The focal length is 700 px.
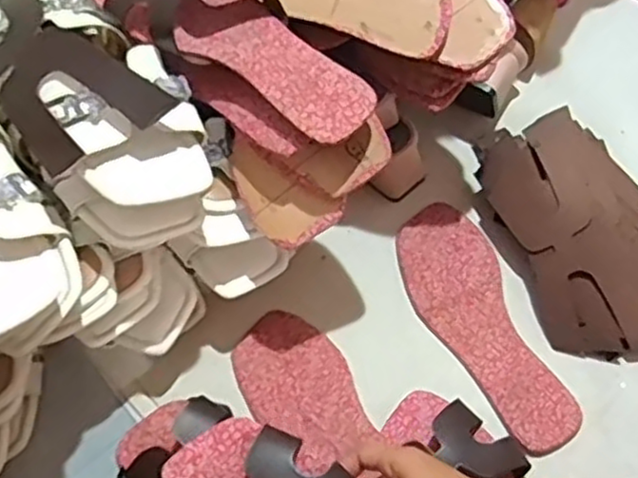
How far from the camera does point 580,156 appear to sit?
610 millimetres

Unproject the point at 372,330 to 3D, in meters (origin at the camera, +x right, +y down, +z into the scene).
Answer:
(0.047, 0.079, 0.609)

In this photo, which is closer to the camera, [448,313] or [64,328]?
[64,328]

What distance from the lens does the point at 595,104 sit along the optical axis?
2.210 feet

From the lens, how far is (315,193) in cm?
53.3

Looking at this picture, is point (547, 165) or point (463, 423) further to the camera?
point (547, 165)

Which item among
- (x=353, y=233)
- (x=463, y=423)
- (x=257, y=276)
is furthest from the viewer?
(x=353, y=233)

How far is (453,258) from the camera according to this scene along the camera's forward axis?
62.3cm

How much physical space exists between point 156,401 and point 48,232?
0.183 meters

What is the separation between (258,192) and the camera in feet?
1.814

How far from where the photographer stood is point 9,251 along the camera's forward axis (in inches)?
18.84

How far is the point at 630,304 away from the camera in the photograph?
0.547 metres

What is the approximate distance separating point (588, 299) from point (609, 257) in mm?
41

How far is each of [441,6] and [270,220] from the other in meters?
0.207

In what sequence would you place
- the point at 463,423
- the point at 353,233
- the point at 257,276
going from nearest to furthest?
the point at 463,423 < the point at 257,276 < the point at 353,233

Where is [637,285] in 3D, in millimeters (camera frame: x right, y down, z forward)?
(264, 38, 547)

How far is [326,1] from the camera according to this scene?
0.556 metres

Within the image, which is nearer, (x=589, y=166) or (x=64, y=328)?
(x=64, y=328)

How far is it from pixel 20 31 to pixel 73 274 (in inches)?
7.09

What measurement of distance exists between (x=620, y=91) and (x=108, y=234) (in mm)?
498

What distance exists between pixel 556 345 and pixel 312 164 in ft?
0.834

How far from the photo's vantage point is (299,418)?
578 mm

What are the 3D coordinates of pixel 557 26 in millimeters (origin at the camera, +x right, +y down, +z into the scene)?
(259, -233, 743)
